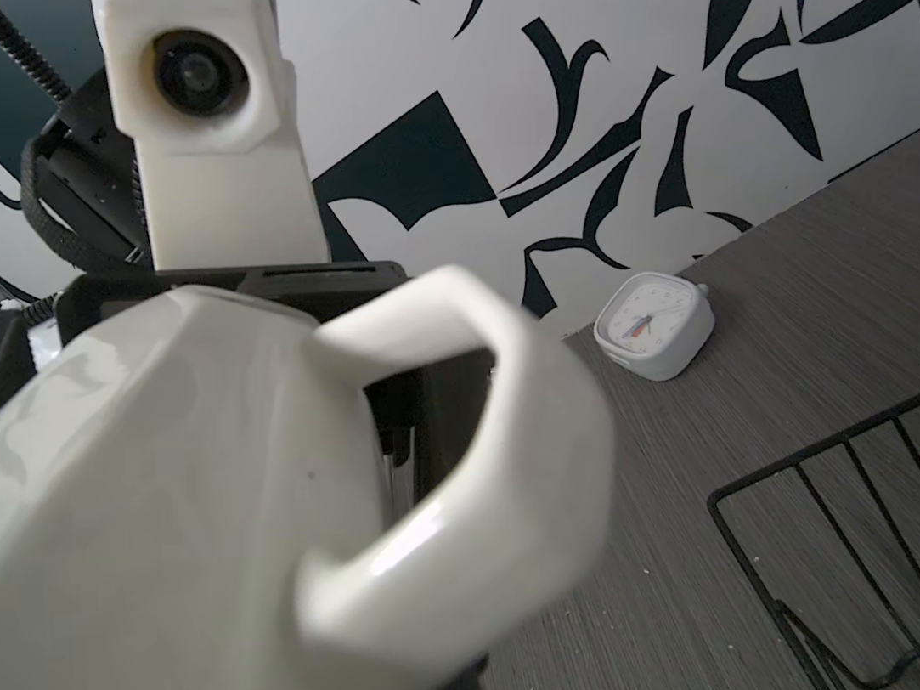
[INFO] range to the white clock at pixel (x=655, y=325) (m): 0.539
[INFO] the white clock at pixel (x=655, y=325) est. width (m): 0.096
